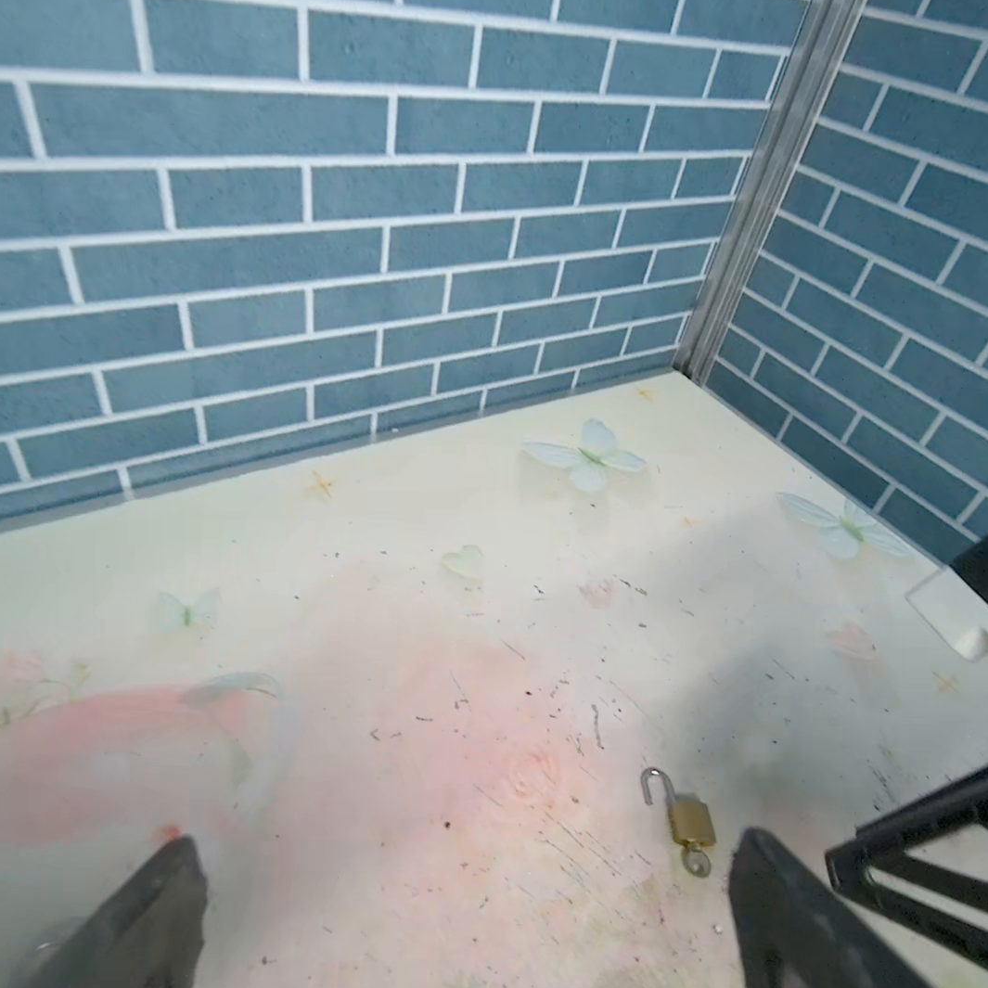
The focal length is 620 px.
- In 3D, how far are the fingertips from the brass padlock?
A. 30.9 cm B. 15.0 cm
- A
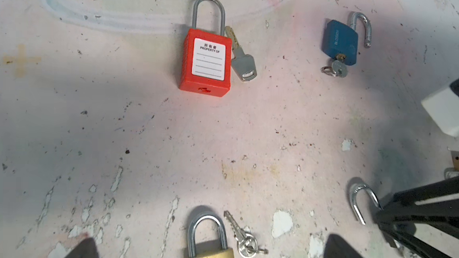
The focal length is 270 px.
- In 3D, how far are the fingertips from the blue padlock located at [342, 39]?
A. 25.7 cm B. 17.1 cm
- A
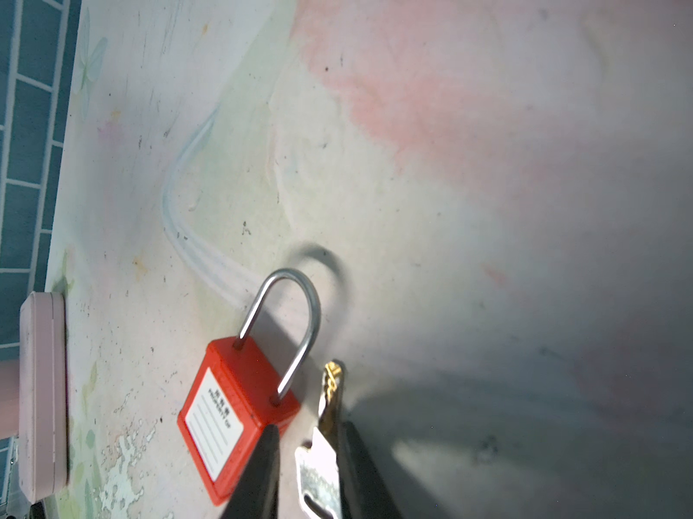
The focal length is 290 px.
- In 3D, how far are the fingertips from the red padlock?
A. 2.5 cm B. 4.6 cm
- A
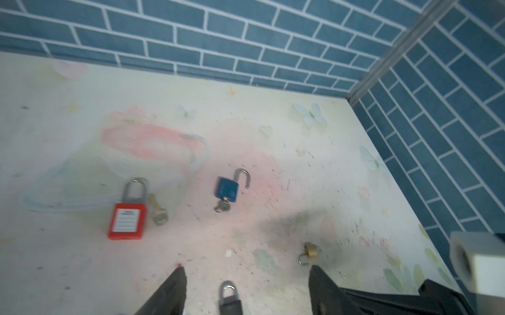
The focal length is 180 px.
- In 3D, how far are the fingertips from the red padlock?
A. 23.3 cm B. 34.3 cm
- A
